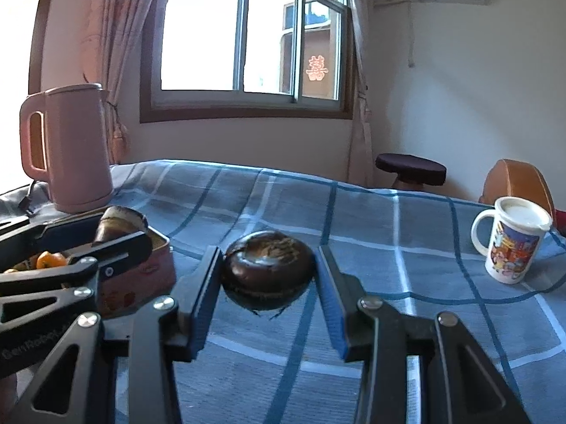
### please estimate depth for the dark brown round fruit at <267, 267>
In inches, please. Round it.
4 in

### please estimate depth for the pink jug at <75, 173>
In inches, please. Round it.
15 in

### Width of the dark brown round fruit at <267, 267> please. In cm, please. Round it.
4 cm

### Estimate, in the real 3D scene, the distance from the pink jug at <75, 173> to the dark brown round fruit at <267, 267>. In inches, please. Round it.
17 in

